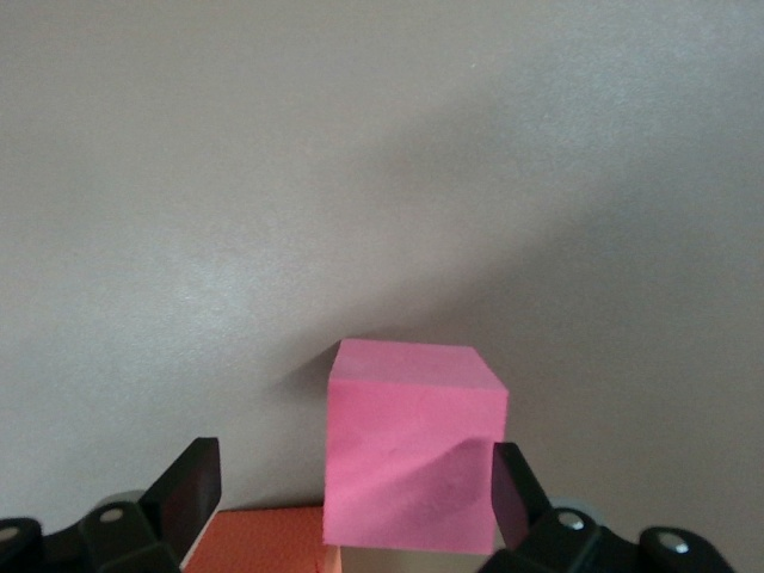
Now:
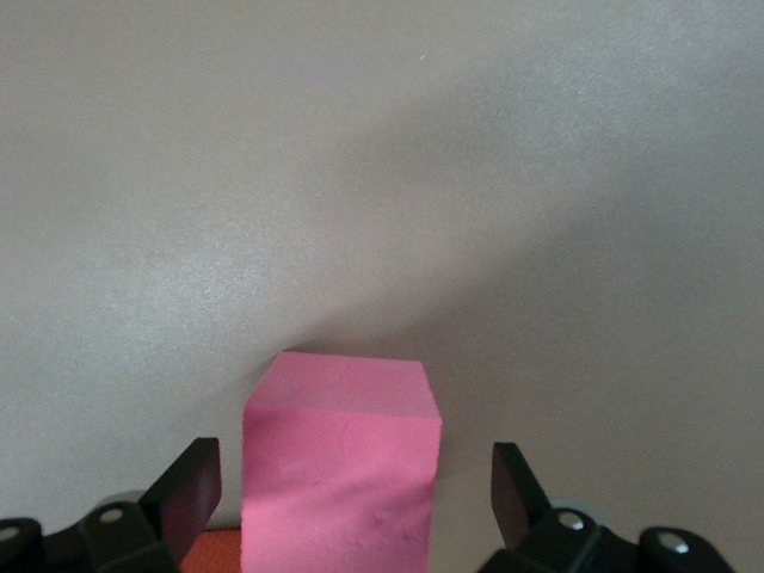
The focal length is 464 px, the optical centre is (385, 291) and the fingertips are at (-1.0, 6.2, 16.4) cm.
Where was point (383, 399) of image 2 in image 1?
[450, 375]
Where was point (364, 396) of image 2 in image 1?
[433, 373]
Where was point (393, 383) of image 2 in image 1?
[454, 363]
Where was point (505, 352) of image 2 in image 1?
[550, 337]
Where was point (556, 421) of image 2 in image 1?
[599, 403]
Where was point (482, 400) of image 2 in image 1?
[530, 382]
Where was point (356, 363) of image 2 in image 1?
[415, 348]
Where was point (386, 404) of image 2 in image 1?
[454, 379]
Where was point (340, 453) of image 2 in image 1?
[416, 422]
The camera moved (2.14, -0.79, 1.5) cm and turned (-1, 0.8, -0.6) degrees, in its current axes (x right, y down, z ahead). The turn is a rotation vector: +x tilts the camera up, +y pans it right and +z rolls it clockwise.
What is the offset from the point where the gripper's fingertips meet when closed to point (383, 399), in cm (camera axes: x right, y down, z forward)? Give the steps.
Same point in image 1: (450, 375)
Lens distortion: small
Corrected for the turn = (450, 375) rotated by (1, -0.8, 0.6) degrees = (442, 367)
Shift in x = 442 - 383 = 59 px
Pixels from centre = 442 - 385 = 57 px
Depth = (focal length * move right - pixels from centre * move ahead) / shift = (464 * 2.14 - 57 * 1.5) / 59 = (992.96 - 85.5) / 59 = 907.46 / 59 = 15.4 cm
Right of the camera = (x - centre x) * depth / focal length = (383 - 385) * 15.4 / 464 = -0.1 cm
Down from the camera = (y - centre y) * depth / focal length = (399 - 291) * 15.4 / 464 = 3.6 cm
From the fingertips = (right, down, depth) - fingertips = (-0.1, 3.6, 15.4) - (-1.0, 6.2, 16.4) = (0.9, -2.6, -1.0) cm
Between the fingers? no
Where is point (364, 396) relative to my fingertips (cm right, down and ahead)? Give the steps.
Same point in image 1: (433, 373)
Lens distortion: small
Corrected for the turn = (433, 373) rotated by (1, -0.8, 0.6) degrees = (426, 365)
Shift in x = 426 - 364 = 62 px
Pixels from centre = 426 - 385 = 41 px
Depth = (focal length * move right - pixels from centre * move ahead) / shift = (464 * 2.14 - 41 * 1.5) / 62 = (992.96 - 61.5) / 62 = 931.46 / 62 = 15.0 cm
Right of the camera = (x - centre x) * depth / focal length = (364 - 385) * 15.0 / 464 = -0.7 cm
Down from the camera = (y - centre y) * depth / focal length = (396 - 291) * 15.0 / 464 = 3.4 cm
From the fingertips = (right, down, depth) - fingertips = (-0.7, 3.4, 15.0) - (-1.0, 6.2, 16.4) = (0.3, -2.8, -1.4) cm
Between the fingers? no
